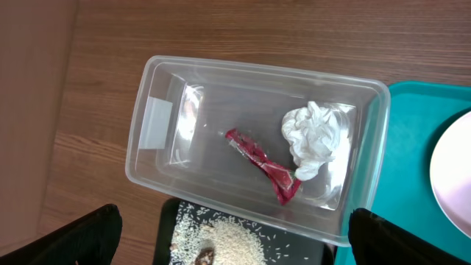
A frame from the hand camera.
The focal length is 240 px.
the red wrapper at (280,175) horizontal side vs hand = right
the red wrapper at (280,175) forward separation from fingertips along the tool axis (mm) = 217
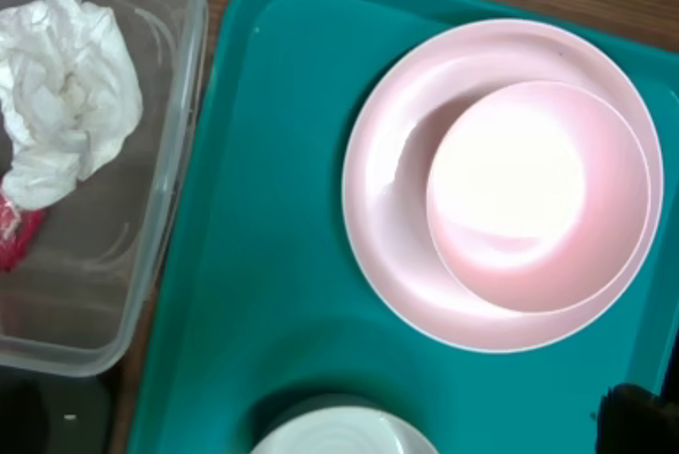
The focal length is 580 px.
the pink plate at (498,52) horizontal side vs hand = right
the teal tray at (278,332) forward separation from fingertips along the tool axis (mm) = 200
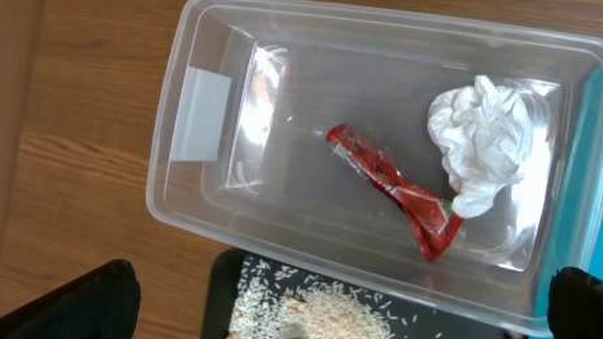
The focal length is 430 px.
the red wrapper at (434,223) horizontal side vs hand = right
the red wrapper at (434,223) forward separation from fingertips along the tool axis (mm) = 213
